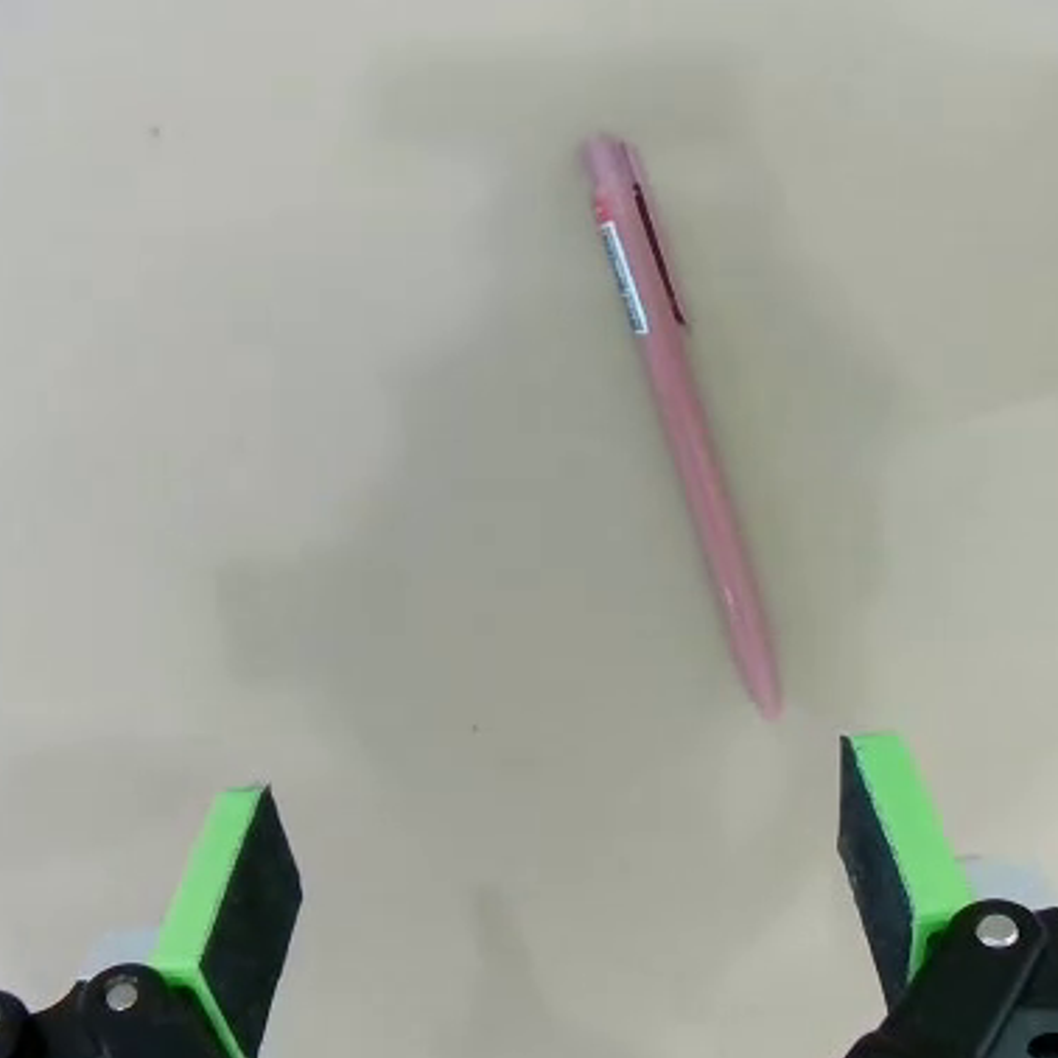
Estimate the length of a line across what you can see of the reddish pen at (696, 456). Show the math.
Physical span ≈ 14.5 cm
Edge pixels: (600, 134), (773, 714)
Apparent span = √((773 − 600)² + (714 − 134)²) = 605 px
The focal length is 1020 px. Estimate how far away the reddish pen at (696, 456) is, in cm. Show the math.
Distance from the camera = focal length × physical span ÷ apparent span = 1020 × 14.5 ÷ 605 = 24.4 cm
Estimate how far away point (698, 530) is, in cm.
23.7
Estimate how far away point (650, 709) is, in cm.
24.8
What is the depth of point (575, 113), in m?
0.215
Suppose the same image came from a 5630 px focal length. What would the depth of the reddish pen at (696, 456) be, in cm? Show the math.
Distance from the camera = focal length × physical span ÷ apparent span = 5630 × 14.5 ÷ 605 = 134.9 cm
